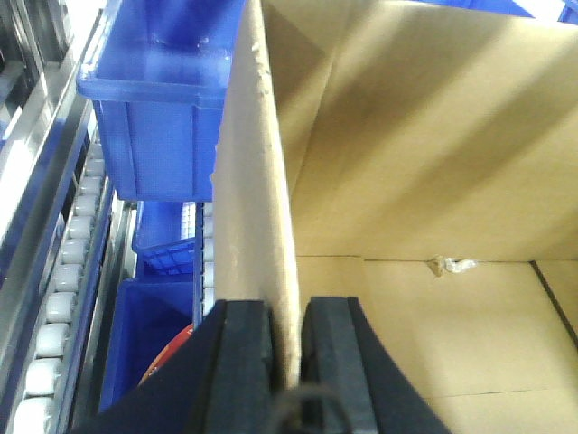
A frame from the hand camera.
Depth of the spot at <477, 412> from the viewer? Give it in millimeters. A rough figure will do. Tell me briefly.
The spot at <477, 412> is at a depth of 338 mm.
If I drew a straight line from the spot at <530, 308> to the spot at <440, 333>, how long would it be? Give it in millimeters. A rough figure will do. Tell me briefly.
Measured point to point, the spot at <530, 308> and the spot at <440, 333> are 99 mm apart.
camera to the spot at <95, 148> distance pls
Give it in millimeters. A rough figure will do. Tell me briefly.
The distance between the lens and the spot at <95, 148> is 668 mm.
